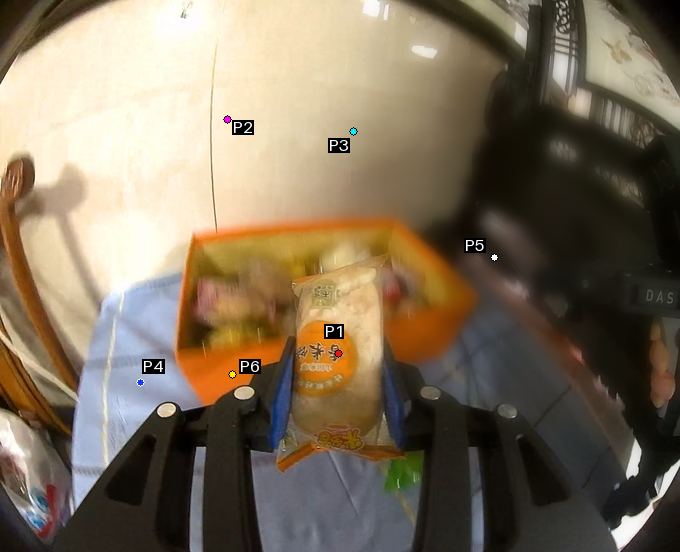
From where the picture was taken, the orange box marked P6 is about 21.0 cm away.
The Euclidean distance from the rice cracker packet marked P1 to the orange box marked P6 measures 15.1 cm.
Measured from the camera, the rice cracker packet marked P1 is 10.5 cm away.
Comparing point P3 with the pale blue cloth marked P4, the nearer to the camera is the pale blue cloth marked P4.
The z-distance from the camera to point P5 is 48.6 cm.
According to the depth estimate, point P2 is 29.8 cm from the camera.
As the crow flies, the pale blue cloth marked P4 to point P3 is 48.7 cm.
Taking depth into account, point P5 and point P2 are 56.0 cm apart.
